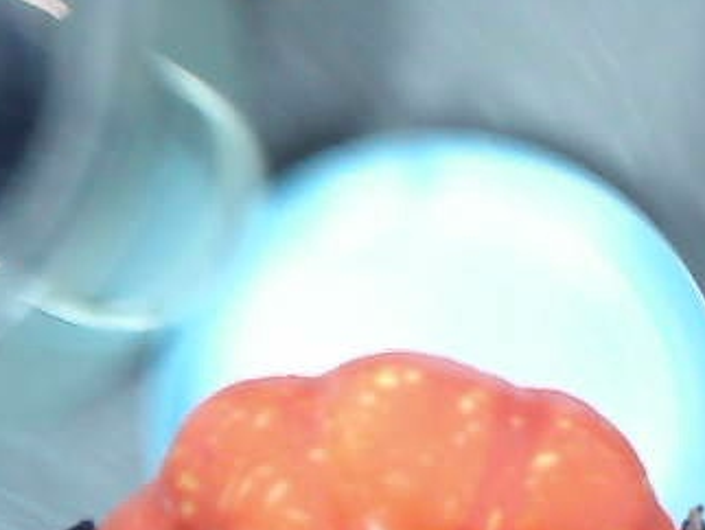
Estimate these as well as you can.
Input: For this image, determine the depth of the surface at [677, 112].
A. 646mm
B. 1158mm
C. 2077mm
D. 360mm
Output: D
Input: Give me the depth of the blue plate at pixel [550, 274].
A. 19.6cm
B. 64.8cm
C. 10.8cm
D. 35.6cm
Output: D
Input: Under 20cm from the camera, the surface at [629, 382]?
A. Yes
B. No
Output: B
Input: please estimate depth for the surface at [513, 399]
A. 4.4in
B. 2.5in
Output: A
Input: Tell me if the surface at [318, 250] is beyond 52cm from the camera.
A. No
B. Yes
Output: A
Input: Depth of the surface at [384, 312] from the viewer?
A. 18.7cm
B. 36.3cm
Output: B
